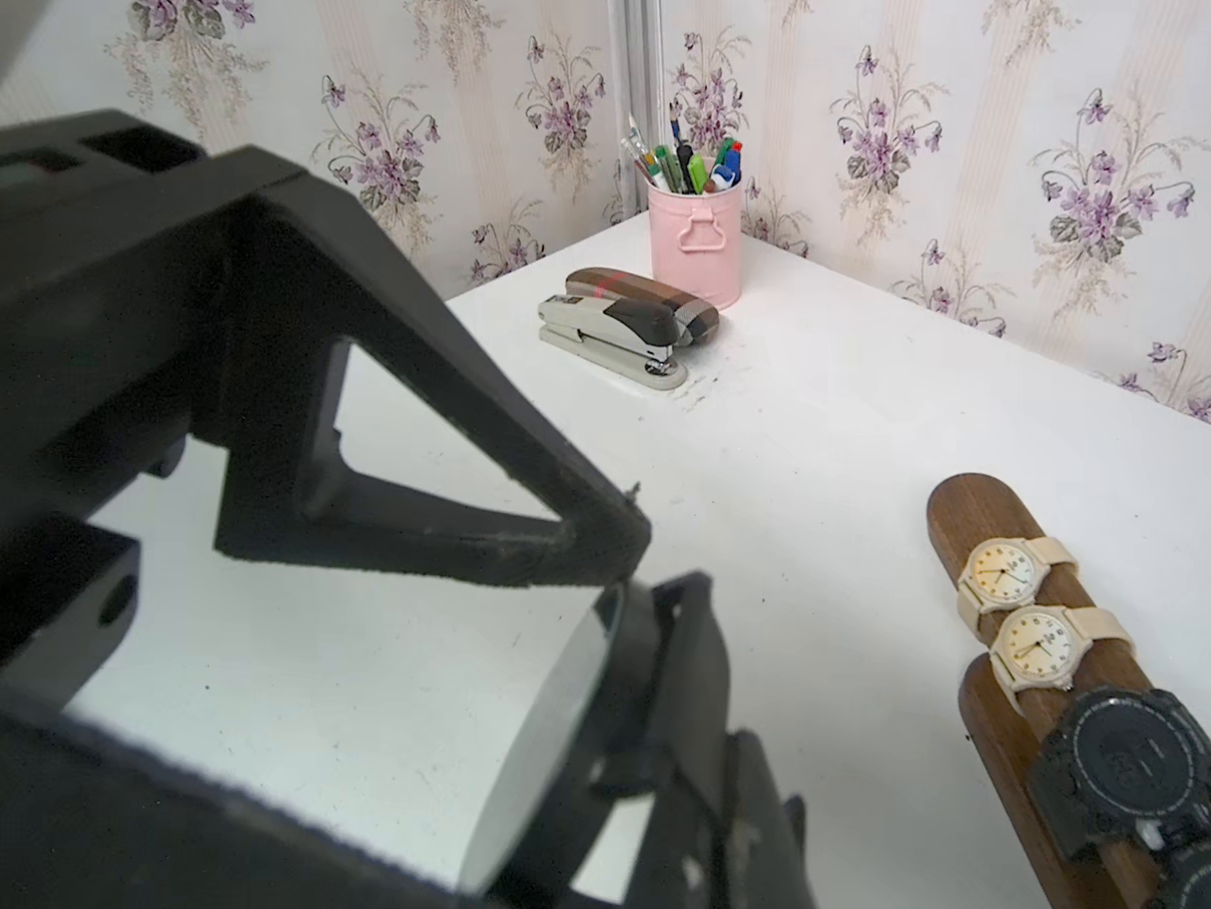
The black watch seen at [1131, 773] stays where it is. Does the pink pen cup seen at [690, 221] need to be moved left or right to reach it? right
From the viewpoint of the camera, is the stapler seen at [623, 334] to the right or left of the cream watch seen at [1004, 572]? left
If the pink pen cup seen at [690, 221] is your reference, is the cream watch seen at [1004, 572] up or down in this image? down
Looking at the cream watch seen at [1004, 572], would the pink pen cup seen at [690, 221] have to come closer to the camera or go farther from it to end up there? closer
